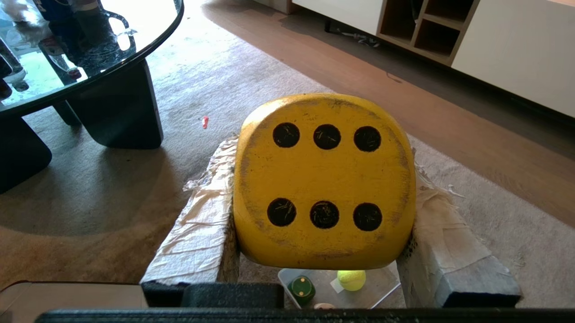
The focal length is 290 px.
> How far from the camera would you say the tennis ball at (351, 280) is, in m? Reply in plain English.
Relative to the camera, the tennis ball at (351, 280) sits at a depth of 0.666 m.
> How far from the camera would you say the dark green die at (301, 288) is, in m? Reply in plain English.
Relative to the camera, the dark green die at (301, 288) sits at a depth of 0.657 m.
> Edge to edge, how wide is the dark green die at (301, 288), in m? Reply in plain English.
Measured across, the dark green die at (301, 288) comes to 0.050 m.
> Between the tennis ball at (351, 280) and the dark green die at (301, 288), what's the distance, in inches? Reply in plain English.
Straight-line distance, the tennis ball at (351, 280) to the dark green die at (301, 288): 4.7 in.
